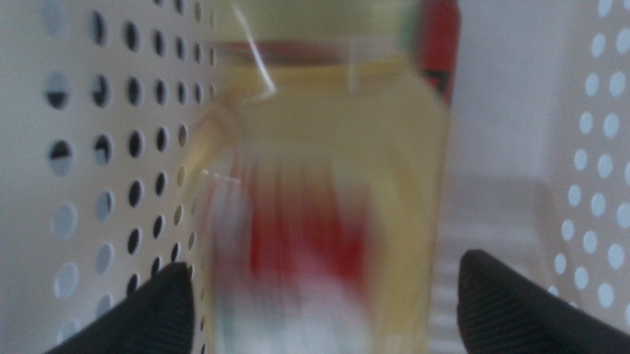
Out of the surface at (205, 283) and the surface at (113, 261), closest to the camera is the surface at (113, 261).
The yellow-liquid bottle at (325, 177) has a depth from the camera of 215 millimetres.
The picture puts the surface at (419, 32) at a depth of 217 millimetres.
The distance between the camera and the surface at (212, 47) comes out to 209 millimetres.
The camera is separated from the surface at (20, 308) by 106 millimetres.
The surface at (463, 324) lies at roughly 118 millimetres from the camera.
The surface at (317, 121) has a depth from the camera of 225 millimetres.
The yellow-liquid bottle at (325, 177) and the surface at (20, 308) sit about 135 millimetres from each other.
